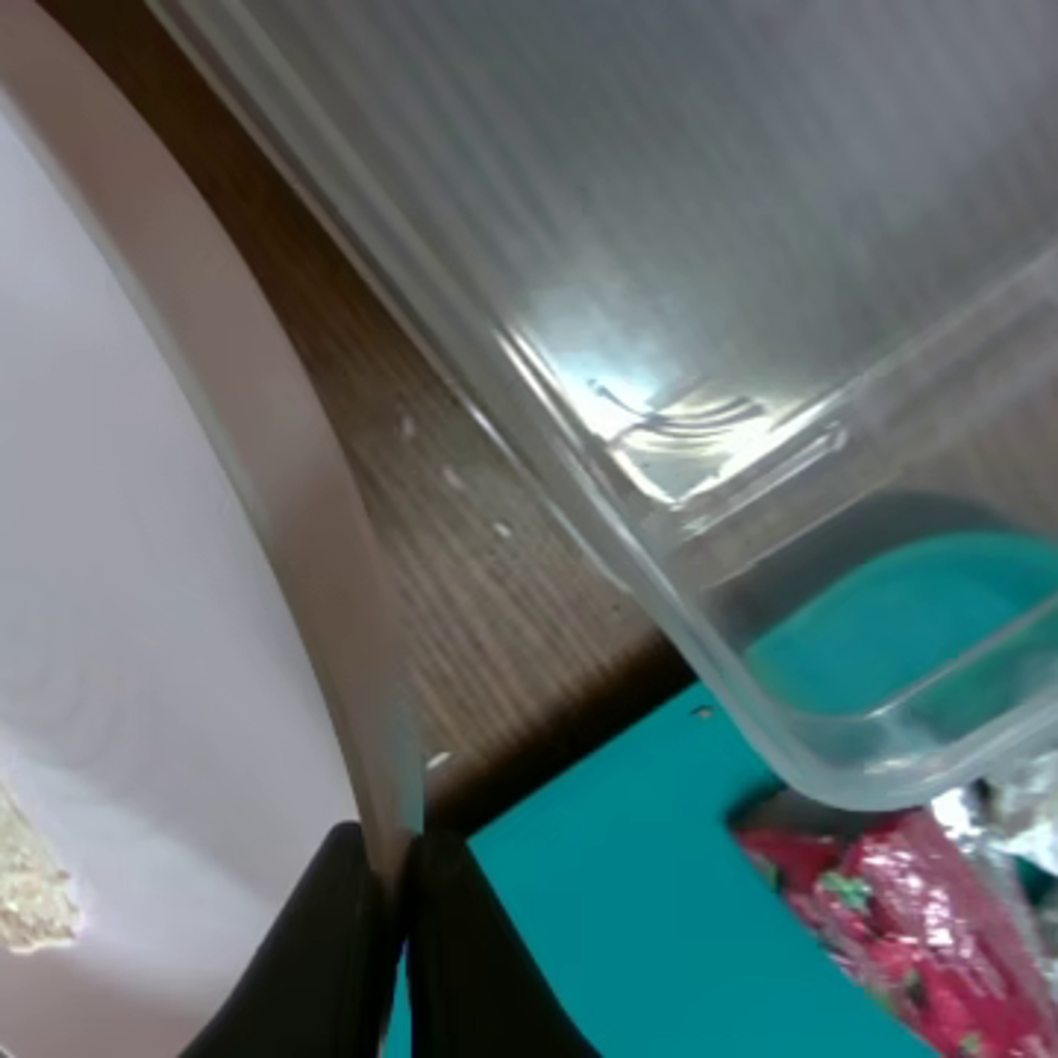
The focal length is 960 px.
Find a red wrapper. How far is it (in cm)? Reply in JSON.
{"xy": [874, 877], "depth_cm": 22.6}
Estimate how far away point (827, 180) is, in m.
0.203
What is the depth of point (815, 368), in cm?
21.4
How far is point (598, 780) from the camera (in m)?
0.241
